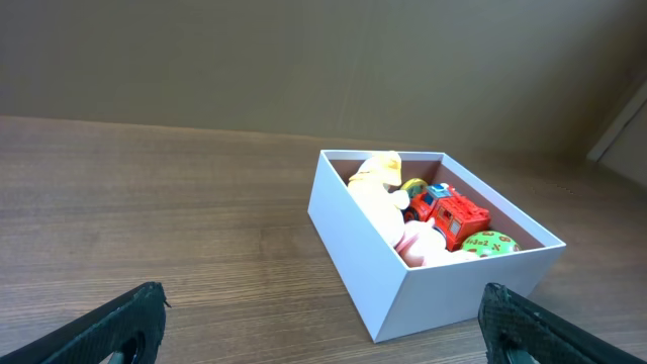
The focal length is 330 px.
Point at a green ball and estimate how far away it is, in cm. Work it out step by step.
Location: (488, 243)
Endpoints: (462, 247), (513, 240)
Span in the image = sqrt((513 - 462)**2 + (247 - 240)**2) = 51 px
Actual span ~ 5.1 cm
Distance from the camera = focal length * actual span / span in the image = 330 * 5.1 / 51 = 33.0 cm
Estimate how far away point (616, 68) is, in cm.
78.5
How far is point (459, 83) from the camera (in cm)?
68.8
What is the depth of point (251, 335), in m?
0.27
